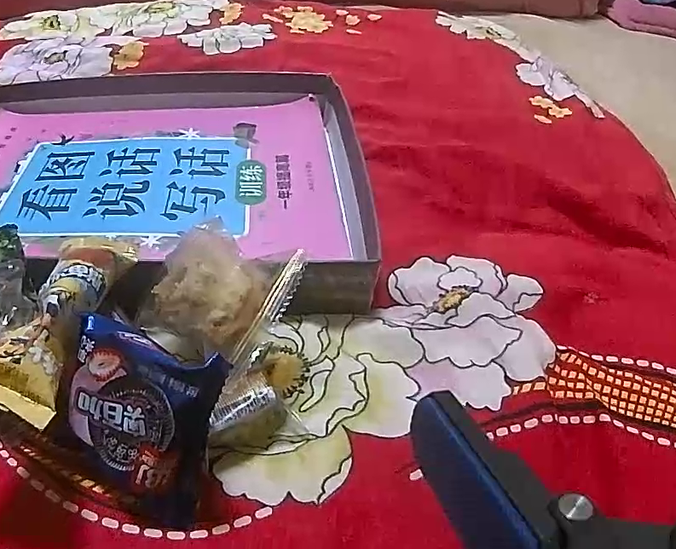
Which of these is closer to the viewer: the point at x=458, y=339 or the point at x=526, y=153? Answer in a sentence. The point at x=458, y=339 and the point at x=526, y=153 differ in depth, and the closer of them is the point at x=458, y=339.
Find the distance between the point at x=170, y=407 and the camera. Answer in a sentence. In camera coordinates, the point at x=170, y=407 has a depth of 15.9cm.
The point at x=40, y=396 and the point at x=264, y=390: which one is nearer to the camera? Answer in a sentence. Between the point at x=40, y=396 and the point at x=264, y=390, the lens is nearest to the point at x=40, y=396.
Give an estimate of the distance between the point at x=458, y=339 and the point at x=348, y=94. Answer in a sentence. The 3D distance between the point at x=458, y=339 and the point at x=348, y=94 comes to 26.4cm.
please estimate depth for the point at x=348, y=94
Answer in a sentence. The camera is separated from the point at x=348, y=94 by 43.0cm.
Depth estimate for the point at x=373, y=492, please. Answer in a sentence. The estimated depth of the point at x=373, y=492 from the camera is 18.9cm.
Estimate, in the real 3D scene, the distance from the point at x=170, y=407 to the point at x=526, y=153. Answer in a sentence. A straight line from the point at x=170, y=407 to the point at x=526, y=153 would be 33.0cm long.
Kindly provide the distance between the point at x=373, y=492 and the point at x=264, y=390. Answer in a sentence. Measured in 3D, the distance from the point at x=373, y=492 to the point at x=264, y=390 is 5.9cm.
